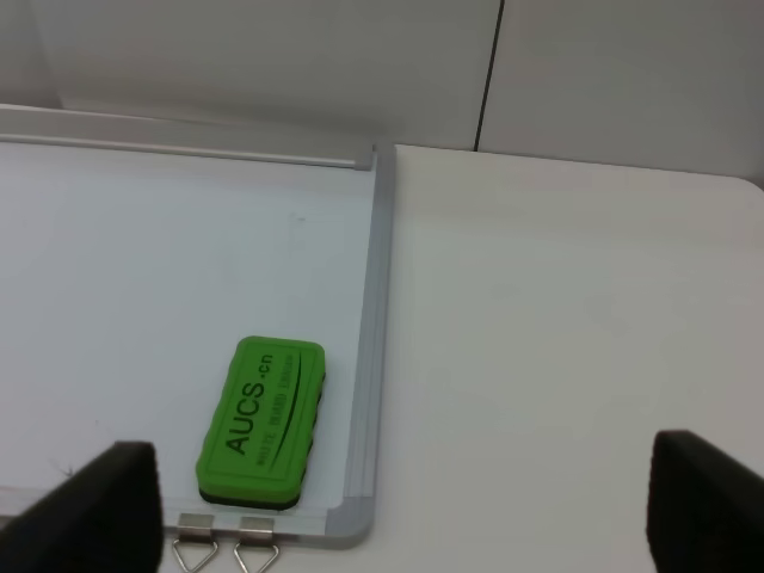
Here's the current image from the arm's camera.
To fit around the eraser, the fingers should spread 5.9 cm.
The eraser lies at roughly 42.3 cm from the camera.
